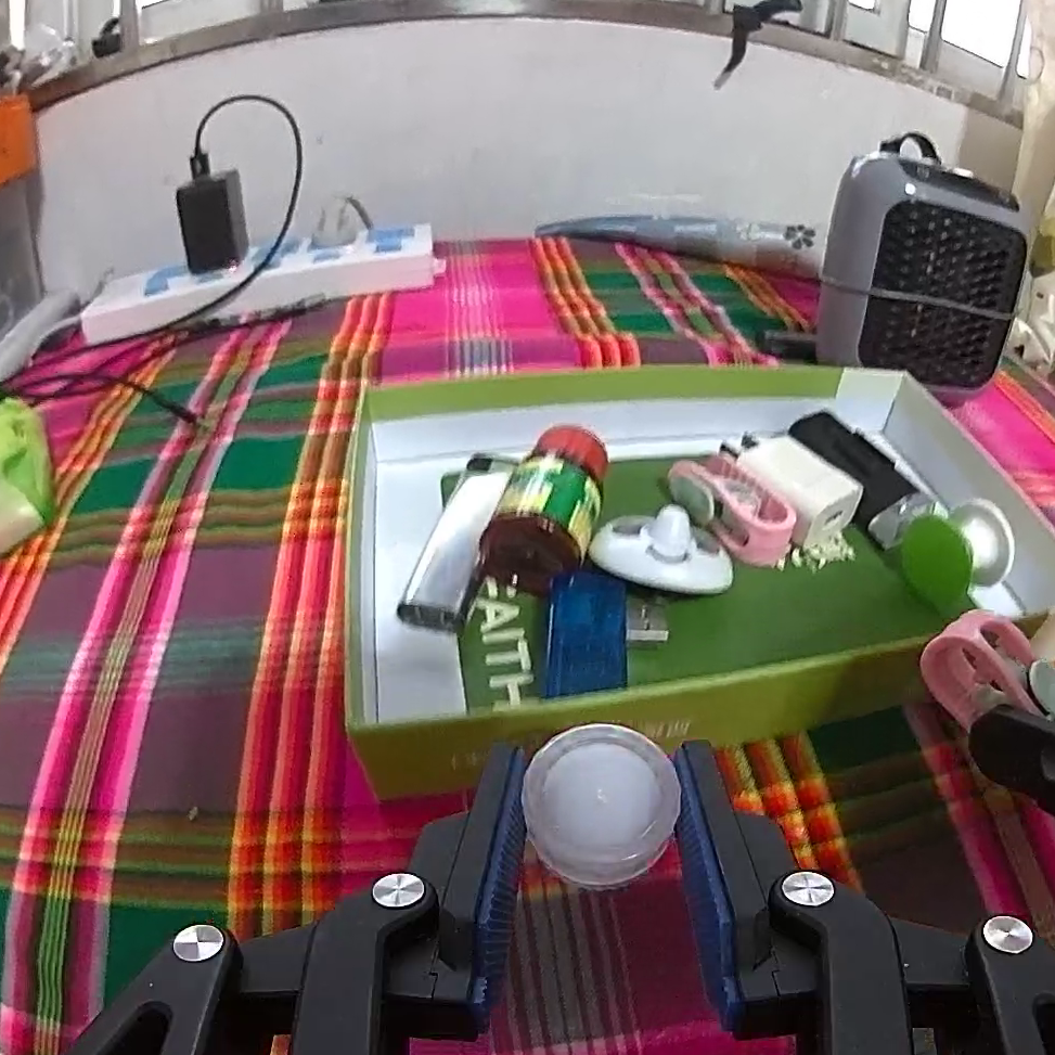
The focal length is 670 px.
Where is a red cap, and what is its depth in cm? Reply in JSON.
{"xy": [568, 441], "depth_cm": 22.0}
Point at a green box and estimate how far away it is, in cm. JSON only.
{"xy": [417, 735], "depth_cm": 14.0}
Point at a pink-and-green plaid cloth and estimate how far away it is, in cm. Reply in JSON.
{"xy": [98, 750], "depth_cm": 15.6}
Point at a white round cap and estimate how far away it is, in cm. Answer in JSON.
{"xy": [597, 794], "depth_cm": 10.9}
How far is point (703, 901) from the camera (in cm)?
8.3
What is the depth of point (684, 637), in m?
0.20
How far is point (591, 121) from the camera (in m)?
0.52
